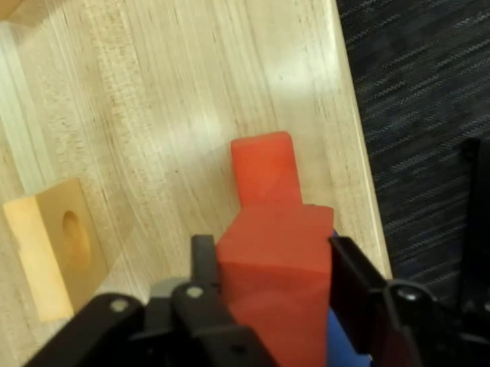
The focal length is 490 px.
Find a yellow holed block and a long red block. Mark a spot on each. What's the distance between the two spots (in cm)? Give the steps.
Yellow holed block: pixel (49, 218), depth: about 28.4 cm
Long red block: pixel (262, 153), depth: about 29.0 cm
Offset across the image: about 13.1 cm
Depth offset = 29.0 - 28.4 = 0.6 cm
Distance = sqrt(offset across the image^2 + depth offset^2) = sqrt(13.1^2 + 0.6^2) = 13.1 cm
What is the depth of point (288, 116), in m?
0.321
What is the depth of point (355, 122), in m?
0.316
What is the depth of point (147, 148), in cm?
33.6
